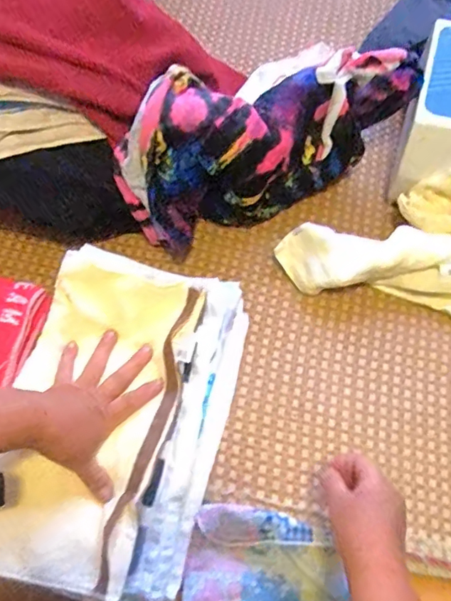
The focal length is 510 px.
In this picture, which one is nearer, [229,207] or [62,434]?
[62,434]

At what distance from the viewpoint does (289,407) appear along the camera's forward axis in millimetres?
585

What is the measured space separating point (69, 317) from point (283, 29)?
3.317 ft

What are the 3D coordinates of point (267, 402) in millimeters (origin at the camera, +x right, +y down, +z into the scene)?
(49, 119, 588)

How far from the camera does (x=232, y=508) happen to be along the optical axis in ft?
1.710

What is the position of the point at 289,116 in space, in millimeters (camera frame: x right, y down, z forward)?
(73, -208, 602)

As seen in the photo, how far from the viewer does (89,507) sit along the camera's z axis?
476mm

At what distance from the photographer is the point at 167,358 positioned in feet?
1.723

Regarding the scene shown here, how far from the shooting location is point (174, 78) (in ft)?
1.924

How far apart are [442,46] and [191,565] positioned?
2.263 feet

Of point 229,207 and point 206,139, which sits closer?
point 206,139

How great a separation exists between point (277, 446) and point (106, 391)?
0.196 m

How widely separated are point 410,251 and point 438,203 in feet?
0.246

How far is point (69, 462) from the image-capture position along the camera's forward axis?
46.4 cm

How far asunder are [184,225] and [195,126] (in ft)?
0.418

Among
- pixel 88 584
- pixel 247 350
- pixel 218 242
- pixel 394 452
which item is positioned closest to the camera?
pixel 88 584

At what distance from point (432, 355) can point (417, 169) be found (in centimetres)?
22.9

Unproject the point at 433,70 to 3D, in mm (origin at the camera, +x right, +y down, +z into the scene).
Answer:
(264, -289, 673)

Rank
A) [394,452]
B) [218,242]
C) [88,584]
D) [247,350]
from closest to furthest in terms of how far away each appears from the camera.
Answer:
[88,584]
[394,452]
[247,350]
[218,242]

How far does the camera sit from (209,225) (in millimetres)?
699

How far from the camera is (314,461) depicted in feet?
1.805

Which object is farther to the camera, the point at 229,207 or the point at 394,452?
the point at 229,207

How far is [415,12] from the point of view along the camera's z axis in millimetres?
816
